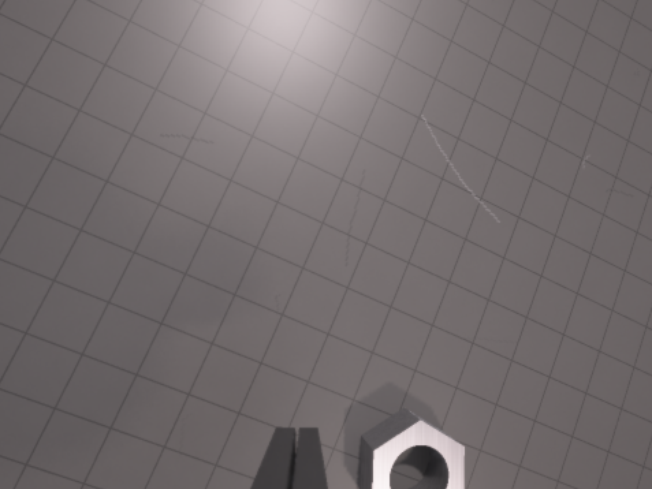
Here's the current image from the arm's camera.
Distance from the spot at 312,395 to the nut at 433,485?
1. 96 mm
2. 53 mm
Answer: 2
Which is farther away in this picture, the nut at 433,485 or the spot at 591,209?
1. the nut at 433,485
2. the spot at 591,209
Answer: 2
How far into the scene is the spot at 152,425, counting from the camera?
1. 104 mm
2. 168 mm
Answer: 2
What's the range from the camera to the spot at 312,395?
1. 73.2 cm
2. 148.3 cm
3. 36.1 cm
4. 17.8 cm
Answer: 4
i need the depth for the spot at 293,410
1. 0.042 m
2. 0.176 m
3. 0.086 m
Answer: 2
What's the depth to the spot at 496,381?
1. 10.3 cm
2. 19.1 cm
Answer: 2
